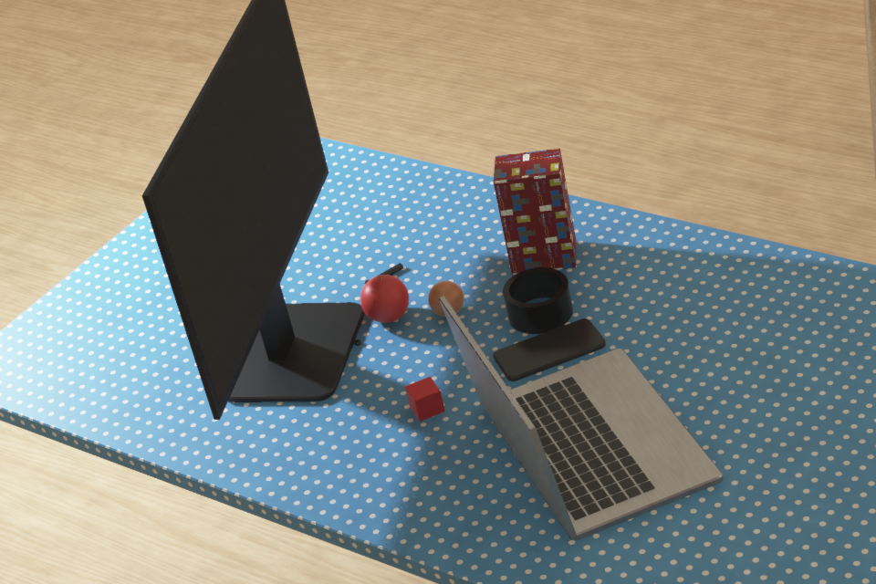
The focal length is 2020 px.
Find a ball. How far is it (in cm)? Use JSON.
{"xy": [450, 293], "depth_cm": 290.0}
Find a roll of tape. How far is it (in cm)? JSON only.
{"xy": [539, 311], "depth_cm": 283.7}
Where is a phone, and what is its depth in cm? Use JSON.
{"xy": [548, 349], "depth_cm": 281.3}
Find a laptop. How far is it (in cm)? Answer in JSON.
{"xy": [591, 437], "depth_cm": 264.1}
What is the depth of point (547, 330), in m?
2.86
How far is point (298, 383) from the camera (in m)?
2.85
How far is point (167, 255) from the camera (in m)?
2.48
